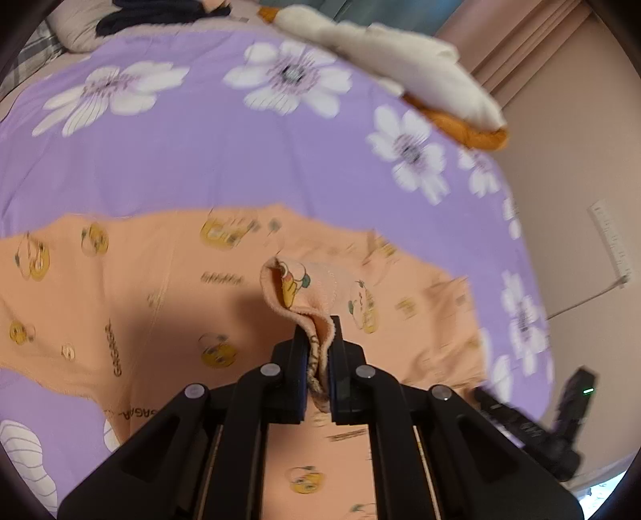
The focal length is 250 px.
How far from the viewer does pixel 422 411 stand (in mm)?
61

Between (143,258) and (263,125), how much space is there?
0.771 ft

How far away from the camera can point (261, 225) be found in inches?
8.10

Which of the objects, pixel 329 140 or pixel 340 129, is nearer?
pixel 329 140

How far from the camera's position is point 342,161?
32.7cm

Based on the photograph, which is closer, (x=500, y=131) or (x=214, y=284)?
(x=214, y=284)

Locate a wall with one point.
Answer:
[581,160]

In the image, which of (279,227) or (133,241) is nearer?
(133,241)

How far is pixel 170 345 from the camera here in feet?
0.423

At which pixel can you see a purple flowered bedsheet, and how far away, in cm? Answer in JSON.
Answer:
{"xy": [200, 160], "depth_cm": 21.5}

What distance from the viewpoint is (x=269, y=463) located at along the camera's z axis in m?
0.117

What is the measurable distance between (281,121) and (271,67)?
0.523ft

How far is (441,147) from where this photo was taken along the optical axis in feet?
1.697

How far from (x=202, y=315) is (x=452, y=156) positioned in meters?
0.649

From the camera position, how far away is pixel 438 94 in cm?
46.3

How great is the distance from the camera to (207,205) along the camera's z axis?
196 mm

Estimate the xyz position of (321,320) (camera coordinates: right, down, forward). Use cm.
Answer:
(0.0, 2.4, 9.9)

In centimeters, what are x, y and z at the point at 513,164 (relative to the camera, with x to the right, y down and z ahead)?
(111.4, -56.6, 102.3)

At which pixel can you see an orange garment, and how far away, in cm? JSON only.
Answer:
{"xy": [160, 288], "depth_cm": 14.3}

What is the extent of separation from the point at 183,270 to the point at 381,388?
152 millimetres
